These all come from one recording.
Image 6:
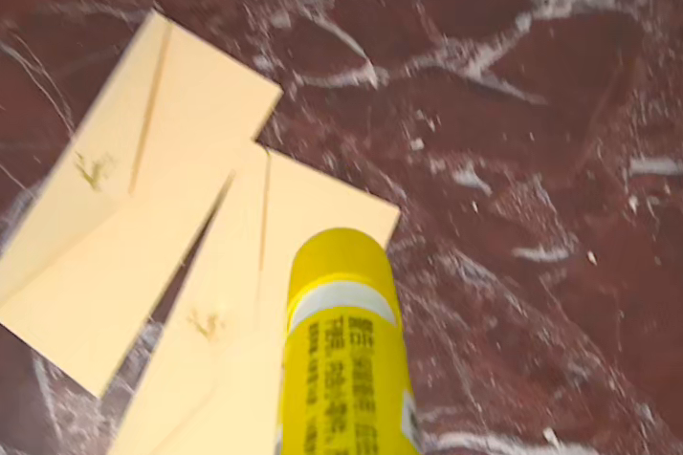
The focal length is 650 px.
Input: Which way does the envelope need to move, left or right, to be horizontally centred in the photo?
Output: Right
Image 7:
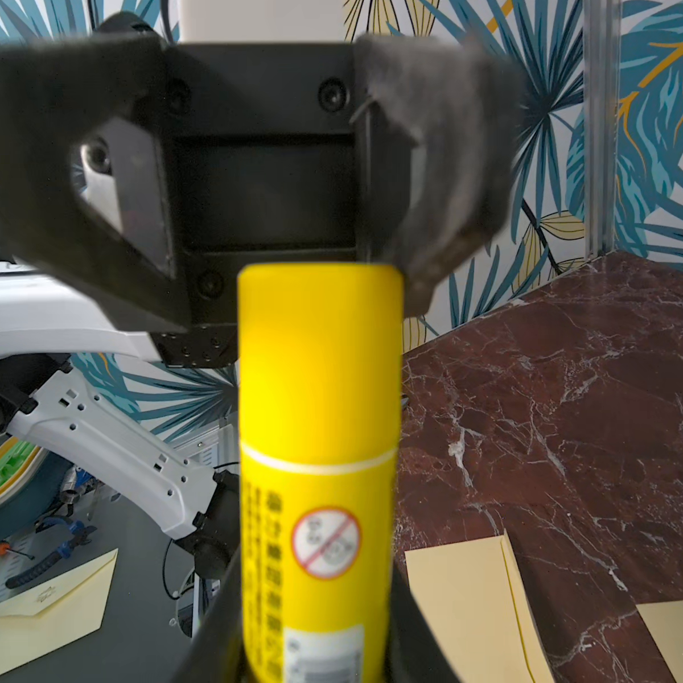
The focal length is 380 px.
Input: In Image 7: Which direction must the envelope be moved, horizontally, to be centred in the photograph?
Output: Right
